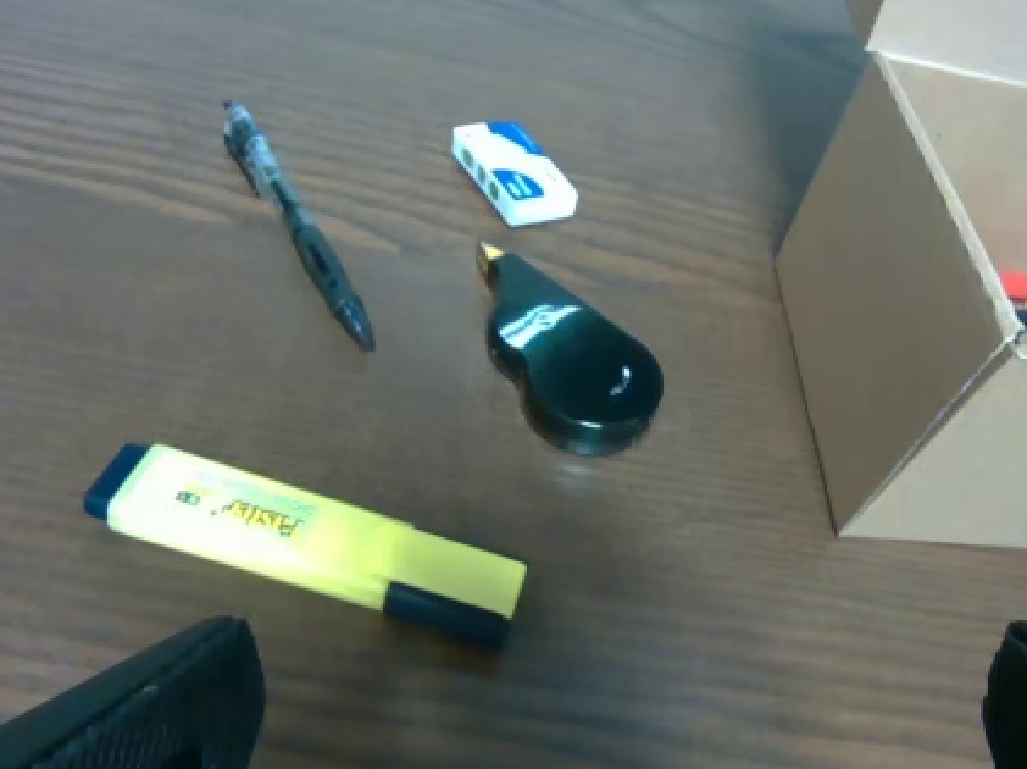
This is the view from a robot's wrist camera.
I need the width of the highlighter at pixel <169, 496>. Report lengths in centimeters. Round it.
2 centimetres
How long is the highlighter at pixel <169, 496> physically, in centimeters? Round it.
11 centimetres
